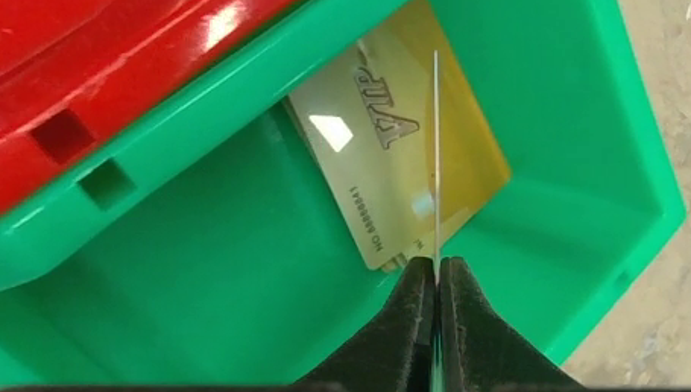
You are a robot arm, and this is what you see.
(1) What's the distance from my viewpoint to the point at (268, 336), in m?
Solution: 0.22 m, roughly.
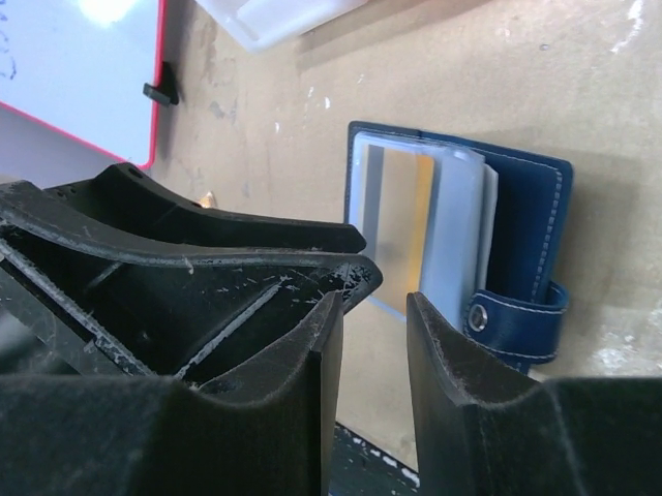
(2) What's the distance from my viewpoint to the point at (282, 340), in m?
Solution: 0.10 m, roughly.
